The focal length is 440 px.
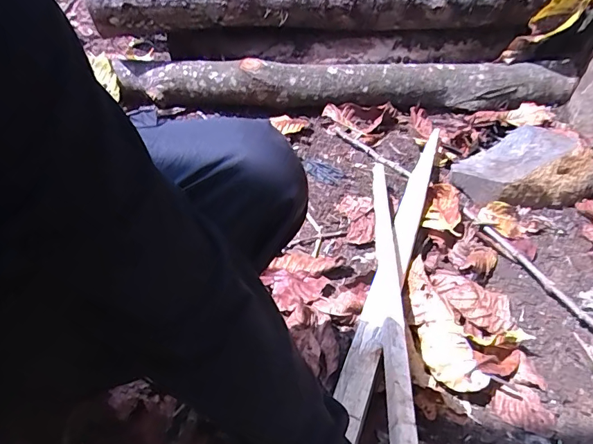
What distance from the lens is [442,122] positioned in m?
1.154

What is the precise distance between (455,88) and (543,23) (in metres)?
0.253

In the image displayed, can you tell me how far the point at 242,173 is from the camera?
369mm

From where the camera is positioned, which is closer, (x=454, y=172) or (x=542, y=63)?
(x=454, y=172)

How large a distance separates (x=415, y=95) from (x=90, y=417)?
1047mm

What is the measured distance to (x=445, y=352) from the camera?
2.166 ft

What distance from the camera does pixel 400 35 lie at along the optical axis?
125.9cm

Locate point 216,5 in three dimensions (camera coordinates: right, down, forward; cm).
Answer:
(-21.8, -59.2, 119.5)

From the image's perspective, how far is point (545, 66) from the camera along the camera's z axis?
113.6 centimetres

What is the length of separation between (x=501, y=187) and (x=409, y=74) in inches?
17.27

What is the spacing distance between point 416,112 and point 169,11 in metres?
0.706

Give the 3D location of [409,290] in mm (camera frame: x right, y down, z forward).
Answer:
(191, 115, 747)

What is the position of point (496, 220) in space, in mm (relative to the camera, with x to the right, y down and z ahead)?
(397, -2, 880)

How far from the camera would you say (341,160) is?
107.1cm

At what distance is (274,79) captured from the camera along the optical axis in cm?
117.5

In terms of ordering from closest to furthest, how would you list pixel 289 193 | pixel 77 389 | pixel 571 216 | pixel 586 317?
pixel 289 193
pixel 77 389
pixel 586 317
pixel 571 216

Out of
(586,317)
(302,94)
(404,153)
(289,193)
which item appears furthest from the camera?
(302,94)

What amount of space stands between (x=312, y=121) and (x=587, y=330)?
774mm

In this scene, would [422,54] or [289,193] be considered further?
[422,54]

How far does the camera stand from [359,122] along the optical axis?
3.895ft

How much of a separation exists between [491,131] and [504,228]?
33.6 centimetres

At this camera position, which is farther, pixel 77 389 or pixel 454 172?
pixel 454 172

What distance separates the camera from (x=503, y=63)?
3.904 feet
